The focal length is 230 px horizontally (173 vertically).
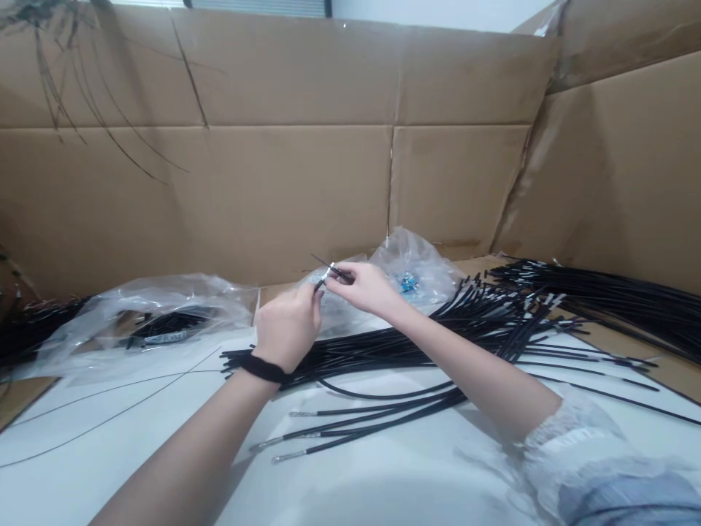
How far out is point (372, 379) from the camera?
0.320 metres

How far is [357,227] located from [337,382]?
17.05 inches

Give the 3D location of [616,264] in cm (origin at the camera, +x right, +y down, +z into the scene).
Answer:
(55.4, 0.5, 51.5)

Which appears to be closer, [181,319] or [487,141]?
[181,319]

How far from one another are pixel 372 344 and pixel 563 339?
0.321 meters

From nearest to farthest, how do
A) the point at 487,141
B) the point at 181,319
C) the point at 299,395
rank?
the point at 299,395, the point at 181,319, the point at 487,141

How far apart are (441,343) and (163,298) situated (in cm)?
39.7

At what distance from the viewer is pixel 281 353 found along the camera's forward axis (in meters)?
0.222

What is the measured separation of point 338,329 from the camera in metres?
0.406

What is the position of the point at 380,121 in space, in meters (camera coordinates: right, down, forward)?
(0.059, -0.377, 0.467)

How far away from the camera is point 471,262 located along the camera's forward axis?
2.368 ft

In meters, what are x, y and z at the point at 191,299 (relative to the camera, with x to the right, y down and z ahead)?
(-0.251, 0.077, 0.350)

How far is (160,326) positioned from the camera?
0.424 m

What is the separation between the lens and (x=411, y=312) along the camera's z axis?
9.81 inches

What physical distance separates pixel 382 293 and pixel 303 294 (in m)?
0.086

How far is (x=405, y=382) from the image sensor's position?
32.1 centimetres

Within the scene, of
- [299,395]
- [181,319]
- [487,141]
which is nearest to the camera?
[299,395]

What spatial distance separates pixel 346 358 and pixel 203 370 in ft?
0.752

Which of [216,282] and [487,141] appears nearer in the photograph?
[216,282]

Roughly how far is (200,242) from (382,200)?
1.440 ft

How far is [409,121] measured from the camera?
0.478m

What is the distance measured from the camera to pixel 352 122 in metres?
0.456
